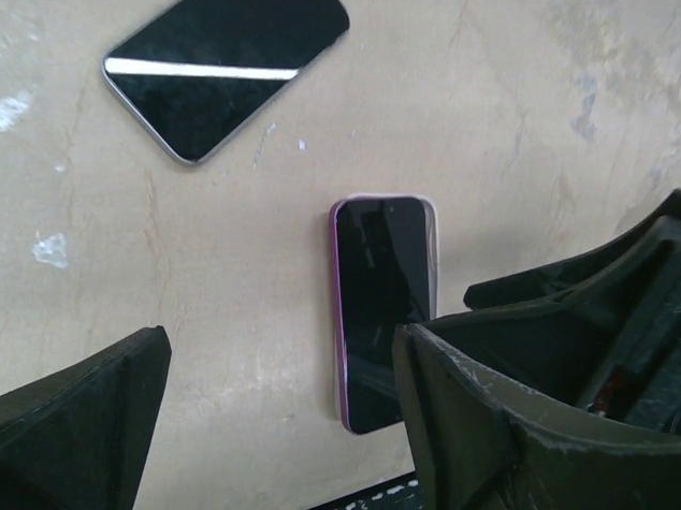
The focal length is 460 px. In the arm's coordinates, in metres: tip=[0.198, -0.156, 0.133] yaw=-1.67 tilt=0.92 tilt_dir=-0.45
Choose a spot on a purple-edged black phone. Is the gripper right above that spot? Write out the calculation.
Purple-edged black phone: pixel (384, 224)
Where the gripper would land: (201, 303)
Offset right in the image ≈ 0.114 m
Offset up in the image ≈ 0.048 m
Image right, in the arm's axes = (cos(yaw), sin(yaw)) = (cos(-1.67), sin(-1.67)) = (-0.099, -0.995)
Image up, in the arm's axes = (-sin(yaw), cos(yaw)) = (0.995, -0.099)
Move = offset right × image right + offset up × image up = 0.114 × (-0.099, -0.995) + 0.048 × (0.995, -0.099) = (0.036, -0.118) m
Target = tip + move = (0.198, -0.156) + (0.036, -0.118) = (0.234, -0.274) m
Distance to move = √(0.036² + (-0.118)²) = 0.123 m
Lined up (within 0.02 m)? 0.123 ≥ 0.02, so no
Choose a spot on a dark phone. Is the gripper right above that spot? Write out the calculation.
Dark phone: pixel (200, 69)
Where the gripper would land: (201, 303)
Offset right in the image ≈ -0.005 m
Offset up in the image ≈ 0.128 m
Image right, in the arm's axes = (cos(yaw), sin(yaw)) = (cos(-1.67), sin(-1.67)) = (-0.099, -0.995)
Image up, in the arm's axes = (-sin(yaw), cos(yaw)) = (0.995, -0.099)
Move = offset right × image right + offset up × image up = -0.005 × (-0.099, -0.995) + 0.128 × (0.995, -0.099) = (0.128, -0.008) m
Target = tip + move = (0.198, -0.156) + (0.128, -0.008) = (0.326, -0.164) m
Distance to move = √(0.128² + (-0.008)²) = 0.128 m
Lined up (within 0.02 m)? 0.128 ≥ 0.02, so no
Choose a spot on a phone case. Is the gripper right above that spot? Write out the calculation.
Phone case: pixel (361, 195)
Where the gripper would land: (201, 303)
Offset right in the image ≈ 0.101 m
Offset up in the image ≈ 0.066 m
Image right, in the arm's axes = (cos(yaw), sin(yaw)) = (cos(-1.67), sin(-1.67)) = (-0.099, -0.995)
Image up, in the arm's axes = (-sin(yaw), cos(yaw)) = (0.995, -0.099)
Move = offset right × image right + offset up × image up = 0.101 × (-0.099, -0.995) + 0.066 × (0.995, -0.099) = (0.056, -0.107) m
Target = tip + move = (0.198, -0.156) + (0.056, -0.107) = (0.254, -0.263) m
Distance to move = √(0.056² + (-0.107)²) = 0.121 m
Lined up (within 0.02 m)? 0.121 ≥ 0.02, so no
